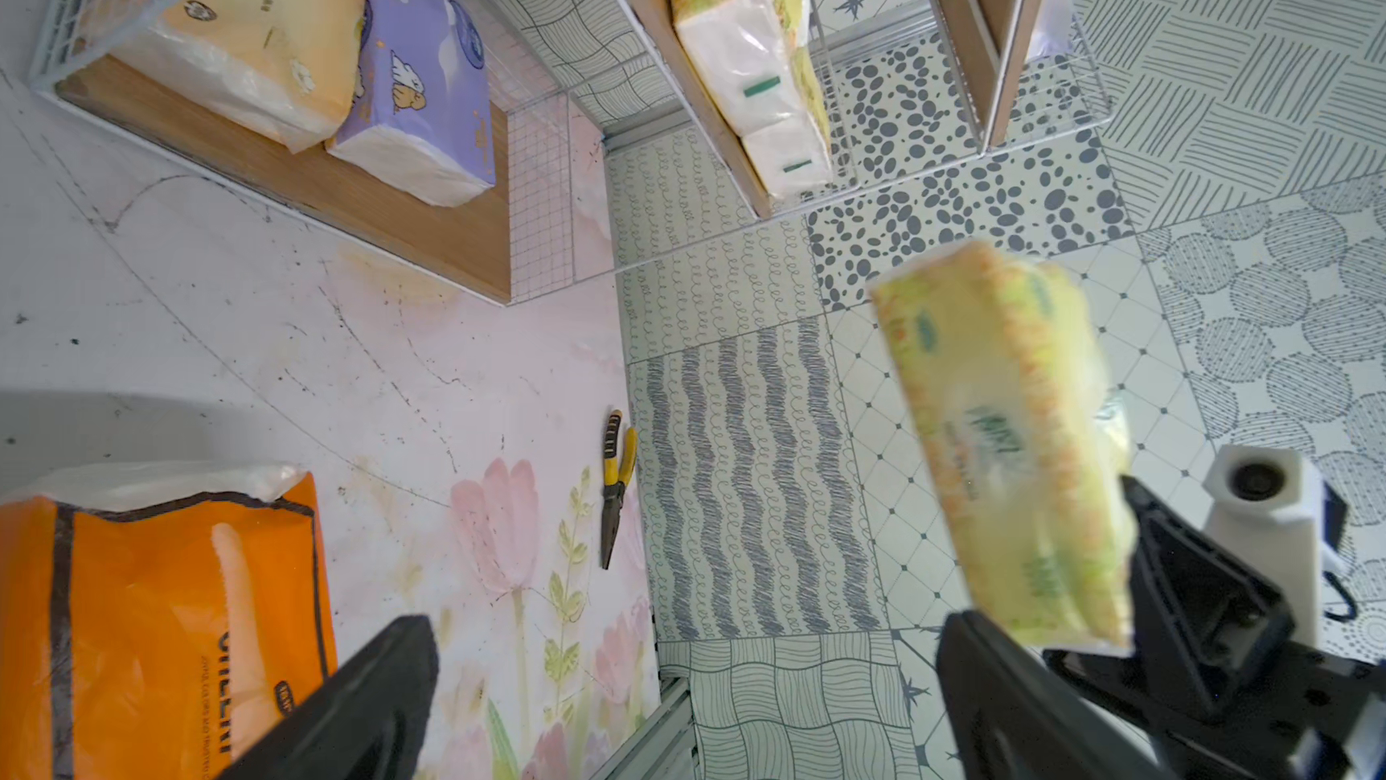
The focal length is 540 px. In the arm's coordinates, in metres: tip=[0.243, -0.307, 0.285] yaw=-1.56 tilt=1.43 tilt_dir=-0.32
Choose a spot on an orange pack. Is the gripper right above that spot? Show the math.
Orange pack: pixel (137, 634)
Going straight down, the gripper lands at: (49, 731)
Error right in the picture: about 0.003 m
Error up in the picture: about 0.024 m
Picture right, in the arm's axes = (cos(yaw), sin(yaw)) = (cos(-1.56), sin(-1.56)) = (0.011, -1.000)
Picture up, in the arm's axes = (-sin(yaw), cos(yaw)) = (1.000, 0.011)
Move = error right * picture right + error up * picture up = 0.003 * (0.011, -1.000) + 0.024 * (1.000, 0.011) = (0.024, -0.003) m
Goal = tip + move = (0.243, -0.307) + (0.024, -0.003) = (0.267, -0.310) m
Distance to move = sqrt(0.024^2 + (-0.003)^2) = 0.024 m
Lined up (within 0.02 m)? 0.024 >= 0.02, so no
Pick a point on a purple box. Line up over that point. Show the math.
Purple box: pixel (416, 134)
Going straight down, the gripper lands at: (49, 731)
Error right in the picture: about -0.009 m (measured in the arm's xy plane; from this camera angle, the point appears right of the landing spot)
Error up in the picture: about 0.290 m
Picture right, in the arm's axes = (cos(yaw), sin(yaw)) = (cos(-1.56), sin(-1.56)) = (0.011, -1.000)
Picture up, in the arm's axes = (-sin(yaw), cos(yaw)) = (1.000, 0.011)
Move = error right * picture right + error up * picture up = -0.009 * (0.011, -1.000) + 0.290 * (1.000, 0.011) = (0.290, 0.012) m
Goal = tip + move = (0.243, -0.307) + (0.290, 0.012) = (0.533, -0.295) m
Distance to move = sqrt(0.290^2 + 0.012^2) = 0.290 m
Already lined up (within 0.02 m)? 0.290 >= 0.02, so no
